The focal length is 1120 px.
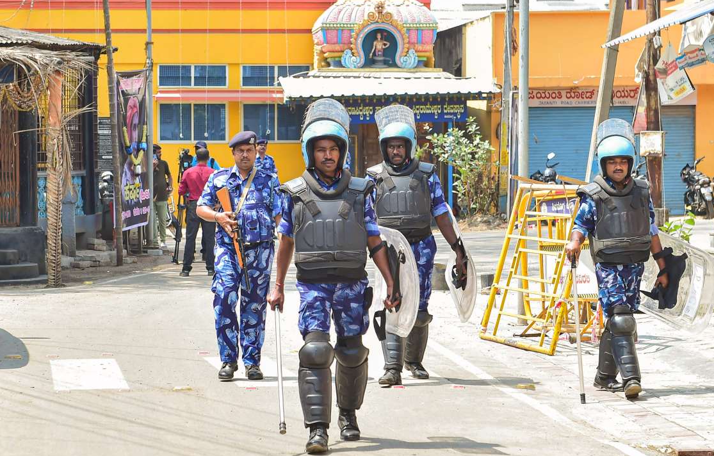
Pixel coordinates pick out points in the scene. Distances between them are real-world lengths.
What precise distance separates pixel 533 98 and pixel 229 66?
9.22 metres

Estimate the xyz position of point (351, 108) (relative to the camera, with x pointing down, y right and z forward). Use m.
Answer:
(-3.20, -0.14, 30.06)

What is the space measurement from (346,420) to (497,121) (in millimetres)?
24466

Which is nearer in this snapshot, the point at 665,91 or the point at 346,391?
the point at 346,391

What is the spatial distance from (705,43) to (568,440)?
9.75m

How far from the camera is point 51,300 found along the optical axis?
14002mm

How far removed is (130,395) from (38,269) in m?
8.61

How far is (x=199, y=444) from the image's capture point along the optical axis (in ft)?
21.8

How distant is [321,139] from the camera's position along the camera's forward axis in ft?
22.3

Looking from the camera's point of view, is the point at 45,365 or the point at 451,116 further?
the point at 451,116

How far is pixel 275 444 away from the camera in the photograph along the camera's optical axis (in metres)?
6.70

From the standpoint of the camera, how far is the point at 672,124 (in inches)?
1206

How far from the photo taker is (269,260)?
9.04m

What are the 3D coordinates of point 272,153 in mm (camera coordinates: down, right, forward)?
(-2238, -2536, 33679)

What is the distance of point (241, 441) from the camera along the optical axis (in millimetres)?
6734

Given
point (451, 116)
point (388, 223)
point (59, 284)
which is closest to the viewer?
point (388, 223)

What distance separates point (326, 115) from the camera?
690 centimetres

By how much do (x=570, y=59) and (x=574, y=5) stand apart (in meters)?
6.96

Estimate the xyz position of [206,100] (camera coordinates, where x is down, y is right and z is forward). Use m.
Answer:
(-3.77, -4.46, 33.32)

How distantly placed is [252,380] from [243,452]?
239cm

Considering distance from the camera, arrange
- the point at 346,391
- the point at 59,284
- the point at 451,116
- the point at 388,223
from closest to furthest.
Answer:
the point at 346,391
the point at 388,223
the point at 59,284
the point at 451,116

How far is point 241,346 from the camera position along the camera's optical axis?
9.04m

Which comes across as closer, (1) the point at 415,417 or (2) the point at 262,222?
(1) the point at 415,417
